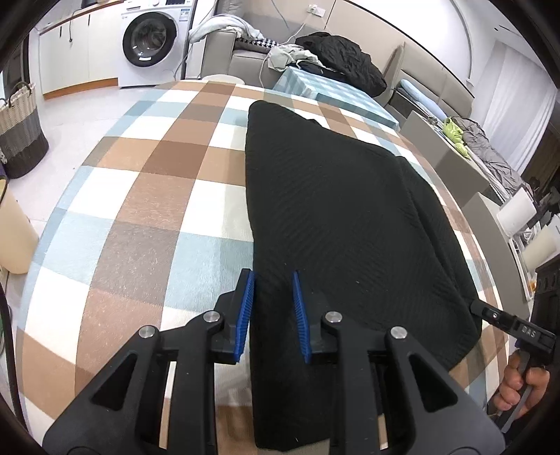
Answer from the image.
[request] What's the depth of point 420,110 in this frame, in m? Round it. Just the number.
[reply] 1.82
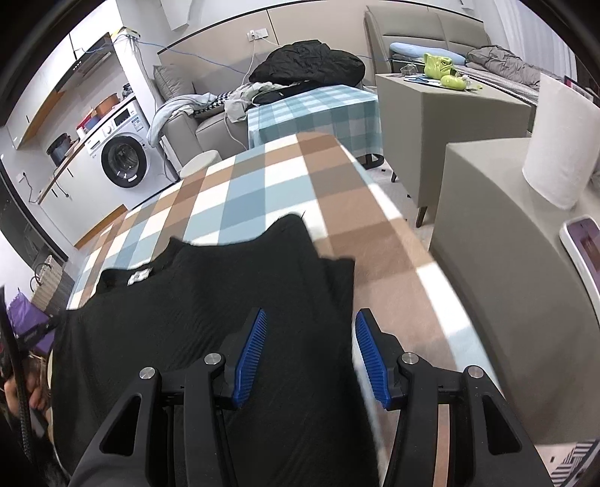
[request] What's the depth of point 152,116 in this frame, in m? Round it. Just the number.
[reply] 1.18
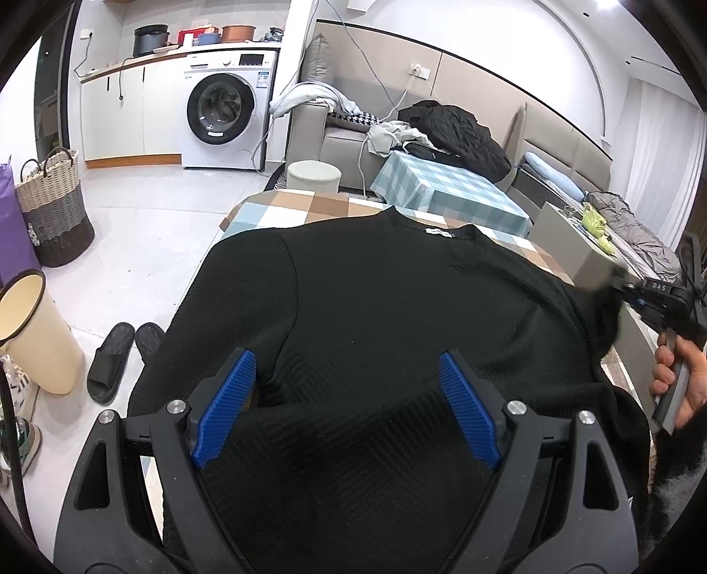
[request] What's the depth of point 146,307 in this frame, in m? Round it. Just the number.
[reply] 0.89
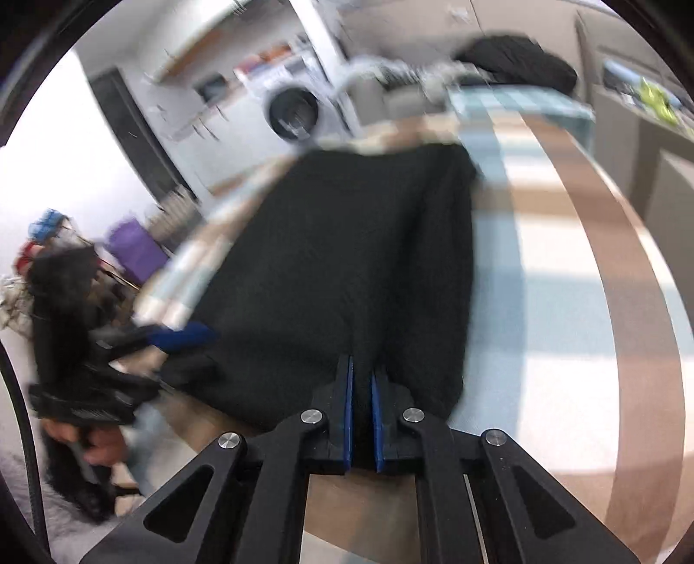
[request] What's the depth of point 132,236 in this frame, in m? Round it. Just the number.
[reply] 1.12
